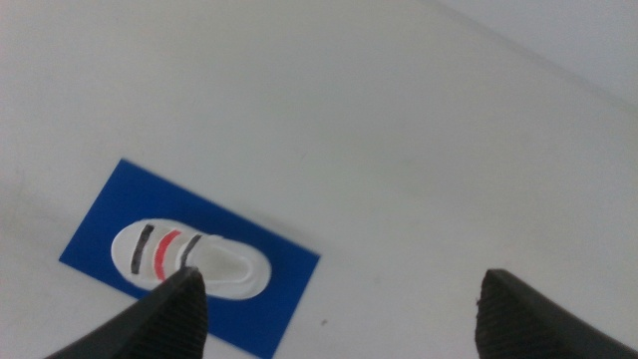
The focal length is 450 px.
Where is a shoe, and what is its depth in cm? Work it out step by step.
Position in the image: (184, 257)
Endpoints: (112, 249), (270, 268)
Size in the image = √((270 − 112)² + (268 − 249)²) = 159 px
Actual size ≈ 13.6 cm
Distance from the camera = focal length × actual size / size in the image = 450 × 13.6 / 159 = 38.5 cm
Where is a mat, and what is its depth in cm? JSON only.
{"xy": [289, 274], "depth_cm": 41.5}
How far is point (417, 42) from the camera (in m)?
0.48
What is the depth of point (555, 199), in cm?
47.3
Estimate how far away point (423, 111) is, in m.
0.48
